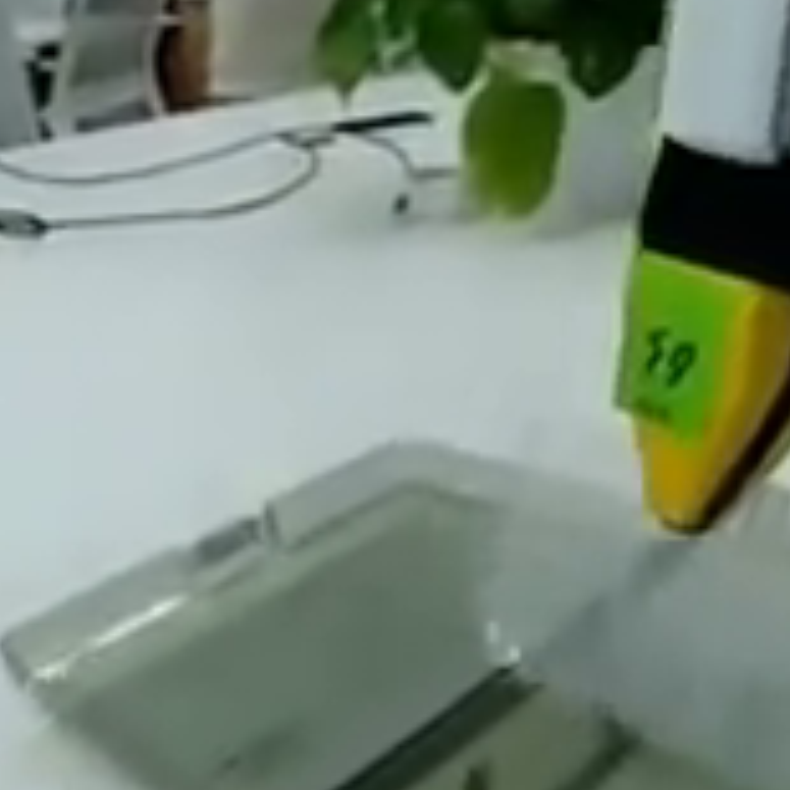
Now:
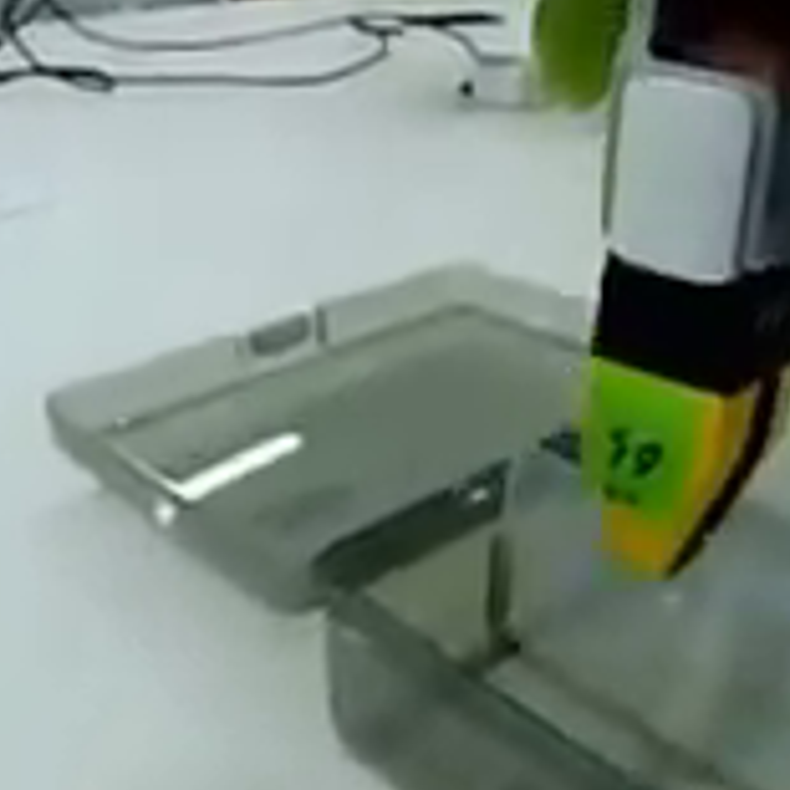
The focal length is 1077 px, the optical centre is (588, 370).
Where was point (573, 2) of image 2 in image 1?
[502, 105]
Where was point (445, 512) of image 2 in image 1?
[417, 750]
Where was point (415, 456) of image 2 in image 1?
[375, 679]
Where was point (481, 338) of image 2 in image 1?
[434, 517]
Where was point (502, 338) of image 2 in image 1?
[455, 516]
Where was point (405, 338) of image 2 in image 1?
[355, 529]
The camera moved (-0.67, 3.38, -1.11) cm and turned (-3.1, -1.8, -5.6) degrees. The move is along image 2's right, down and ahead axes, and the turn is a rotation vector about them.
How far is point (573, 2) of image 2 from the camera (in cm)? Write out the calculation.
Match in image 1: (502, 105)
Lens distortion: too large to triangulate
Depth by eye ≈ 66.9 cm
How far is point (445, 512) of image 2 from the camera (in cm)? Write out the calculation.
Match in image 1: (417, 750)
Lens distortion: too large to triangulate
Depth by eye ≈ 22.1 cm
